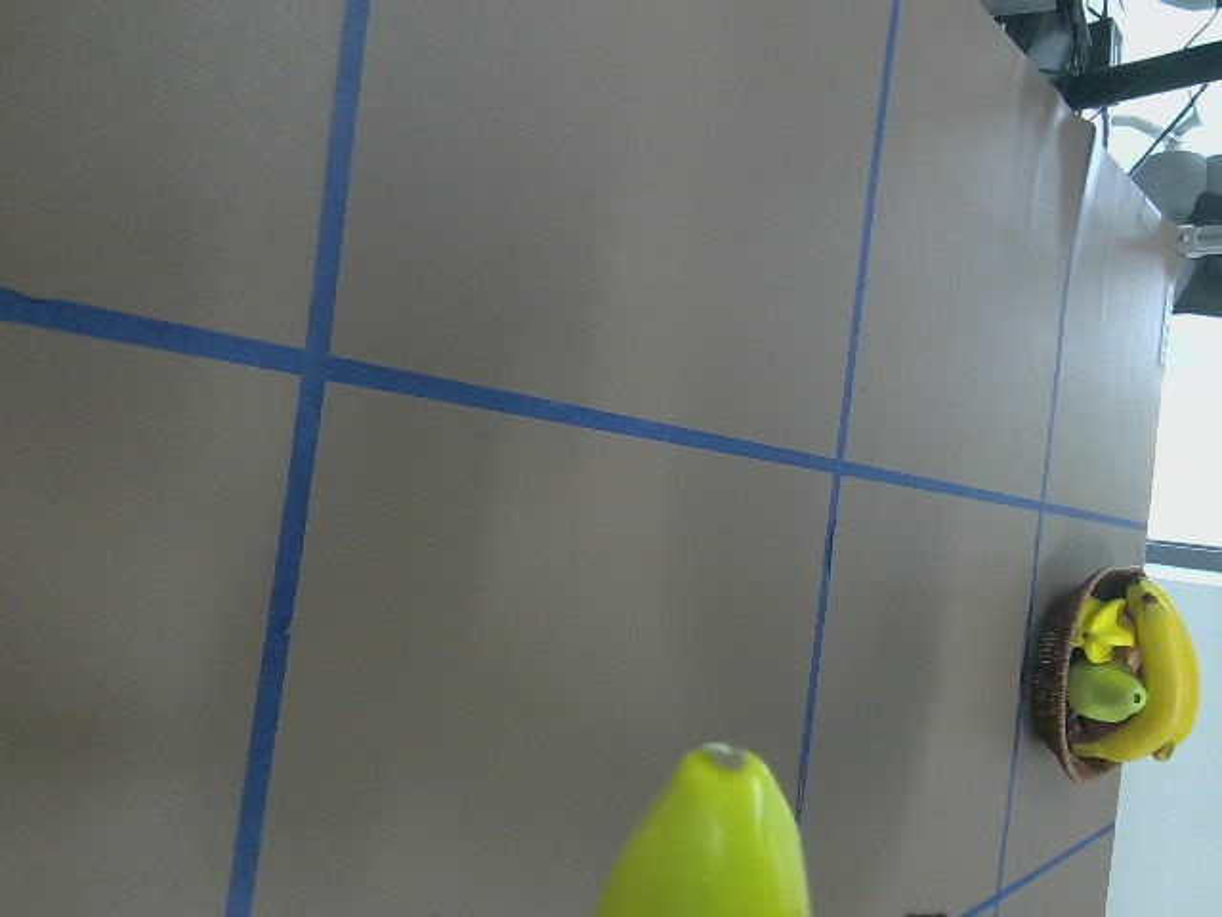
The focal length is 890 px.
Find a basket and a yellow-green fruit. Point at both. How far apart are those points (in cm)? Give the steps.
Basket: pixel (1058, 725), depth ≈ 89.5 cm
Yellow-green fruit: pixel (1104, 692), depth ≈ 90.5 cm
Gap in the image plane ≈ 6.0 cm
Depth gap = 90.5 - 89.5 = 1.0 cm
Distance = sqrt(gap in the image plane^2 + depth gap^2) = sqrt(6.0^2 + 1.0^2) = 6.1 cm
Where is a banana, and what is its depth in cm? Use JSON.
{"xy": [1148, 730], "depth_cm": 91.5}
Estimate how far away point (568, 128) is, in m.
0.428
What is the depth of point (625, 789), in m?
0.490
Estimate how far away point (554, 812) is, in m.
0.454
